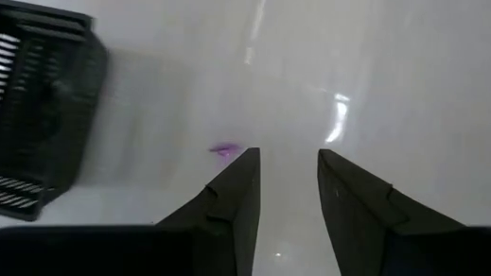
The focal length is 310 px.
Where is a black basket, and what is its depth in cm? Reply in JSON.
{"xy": [33, 55], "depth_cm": 28.2}
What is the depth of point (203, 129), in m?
0.271
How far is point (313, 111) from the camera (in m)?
0.267
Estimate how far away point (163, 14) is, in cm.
28.5
